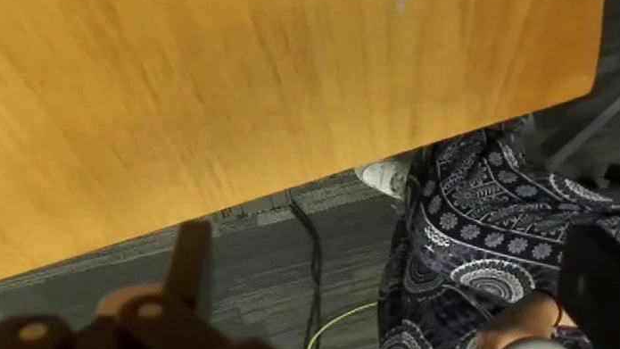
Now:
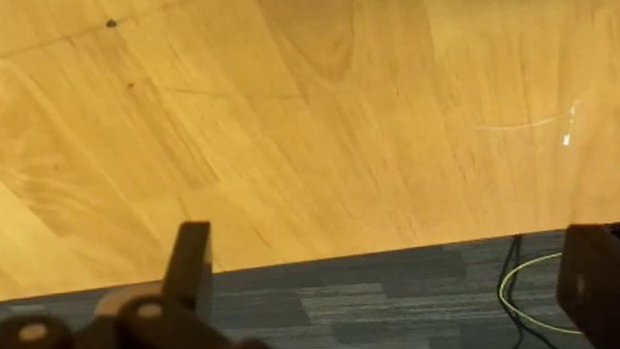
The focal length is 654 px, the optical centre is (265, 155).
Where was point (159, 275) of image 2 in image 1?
out of view
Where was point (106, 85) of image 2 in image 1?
out of view
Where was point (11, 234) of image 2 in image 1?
out of view
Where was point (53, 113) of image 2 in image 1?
out of view
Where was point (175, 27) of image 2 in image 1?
out of view
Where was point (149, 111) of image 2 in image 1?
out of view
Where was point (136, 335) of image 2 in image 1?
on the gripper
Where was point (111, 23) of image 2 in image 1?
out of view
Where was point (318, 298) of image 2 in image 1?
out of view
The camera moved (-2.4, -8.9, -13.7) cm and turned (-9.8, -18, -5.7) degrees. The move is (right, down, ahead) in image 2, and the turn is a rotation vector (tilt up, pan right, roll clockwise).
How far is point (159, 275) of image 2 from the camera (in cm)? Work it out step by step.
In image 1: out of view, so can't triangulate
Estimated depth: about 51.9 cm
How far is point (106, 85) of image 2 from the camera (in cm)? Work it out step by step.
In image 1: out of view, so can't triangulate
Estimated depth: about 37.4 cm
